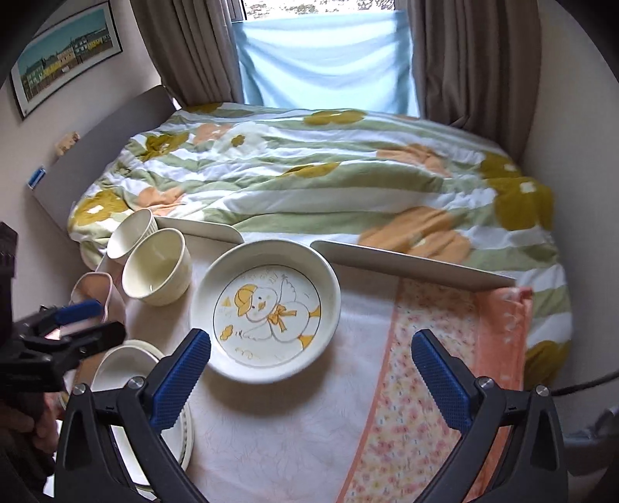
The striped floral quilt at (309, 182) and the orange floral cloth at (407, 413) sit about 520 millimeters from each other.
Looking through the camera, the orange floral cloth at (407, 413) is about 187 millimeters away.
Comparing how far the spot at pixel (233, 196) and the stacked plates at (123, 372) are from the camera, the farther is the spot at pixel (233, 196).
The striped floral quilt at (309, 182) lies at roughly 562 millimeters from the camera.
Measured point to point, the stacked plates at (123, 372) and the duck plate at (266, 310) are 217 millimeters apart.
